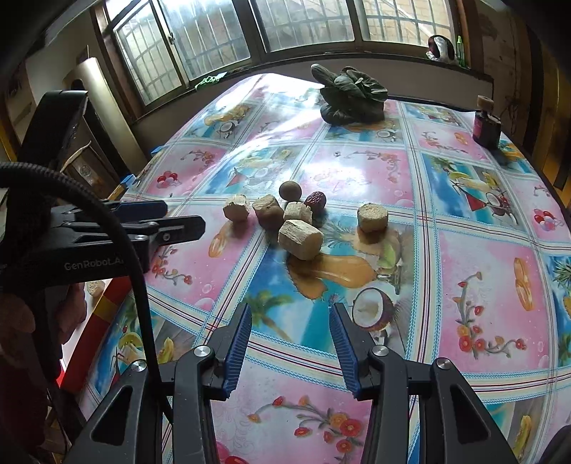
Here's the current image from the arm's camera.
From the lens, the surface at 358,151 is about 26.7 centimeters away.
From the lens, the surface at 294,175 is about 25.8 centimeters away.
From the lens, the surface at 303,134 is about 33.8 centimeters away.
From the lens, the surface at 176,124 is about 135.5 centimeters away.
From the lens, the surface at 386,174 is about 22.5 centimeters away.
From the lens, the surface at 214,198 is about 27.1 centimeters away.
